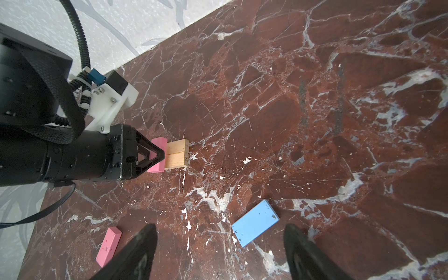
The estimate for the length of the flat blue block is 62 mm.
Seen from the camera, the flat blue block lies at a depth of 212 mm.
